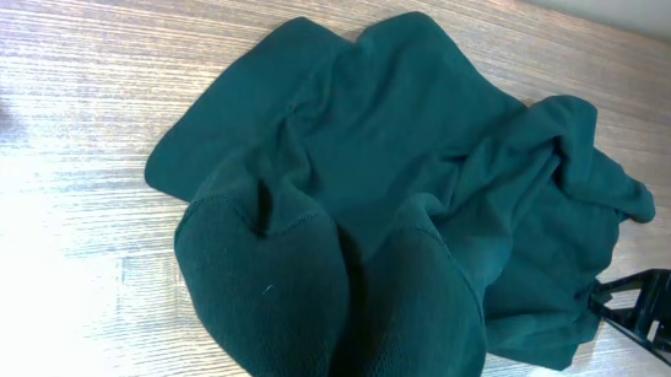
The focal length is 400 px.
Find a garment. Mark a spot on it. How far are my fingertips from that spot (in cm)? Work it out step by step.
Where the fingertips would meet: at (332, 363), depth ≈ 9.5 cm
Garment: at (364, 155), depth ≈ 34.2 cm
Forward = object depth - fingertip depth = 34.2 - 9.5 = 24.7 cm
Right of the fingertips ≈ 2.5 cm
Down from the fingertips ≈ -9.1 cm
Distance = sqrt(forward^2 + right^2 + down^2) = sqrt(24.7^2 + 2.5^2 + (-9.1)^2) = 26.4 cm
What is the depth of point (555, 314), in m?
0.38
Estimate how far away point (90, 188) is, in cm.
26.6
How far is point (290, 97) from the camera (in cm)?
31.6
